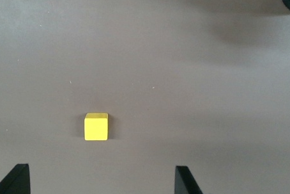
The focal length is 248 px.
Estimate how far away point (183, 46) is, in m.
0.555
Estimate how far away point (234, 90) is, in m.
0.565
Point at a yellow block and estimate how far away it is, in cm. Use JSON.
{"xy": [95, 126], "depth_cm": 52.8}
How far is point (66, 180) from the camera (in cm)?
60.1
